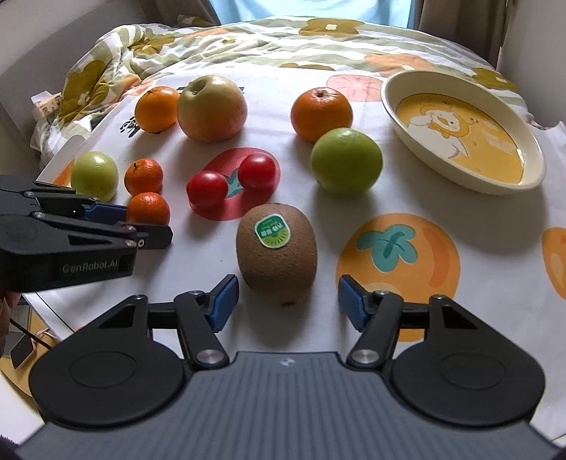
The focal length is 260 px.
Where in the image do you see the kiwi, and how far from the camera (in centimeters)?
[277,257], 14.5 centimeters

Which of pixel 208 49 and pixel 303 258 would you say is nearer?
pixel 303 258

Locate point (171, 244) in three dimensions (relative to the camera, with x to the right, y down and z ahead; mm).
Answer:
(-92, 21, 198)

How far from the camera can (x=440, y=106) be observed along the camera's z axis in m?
0.27

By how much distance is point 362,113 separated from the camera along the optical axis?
0.27m

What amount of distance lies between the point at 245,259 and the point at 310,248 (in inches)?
1.50

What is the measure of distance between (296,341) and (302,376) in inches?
4.22

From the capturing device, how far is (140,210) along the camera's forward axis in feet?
0.60

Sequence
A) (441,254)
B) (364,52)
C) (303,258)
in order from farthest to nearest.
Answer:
(364,52), (441,254), (303,258)

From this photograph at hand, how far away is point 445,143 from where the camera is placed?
228 millimetres

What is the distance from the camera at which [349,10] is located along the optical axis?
115.3cm

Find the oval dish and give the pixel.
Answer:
[531, 149]

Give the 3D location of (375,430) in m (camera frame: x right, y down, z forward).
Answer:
(0.016, 0.038, 0.034)

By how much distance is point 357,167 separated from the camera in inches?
6.96

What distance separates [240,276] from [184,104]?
0.567 ft

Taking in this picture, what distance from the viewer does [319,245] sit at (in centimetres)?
18.6

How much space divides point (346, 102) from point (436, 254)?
15.3cm

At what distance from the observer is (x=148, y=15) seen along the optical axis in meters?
1.18

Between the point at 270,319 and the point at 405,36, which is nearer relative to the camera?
the point at 270,319
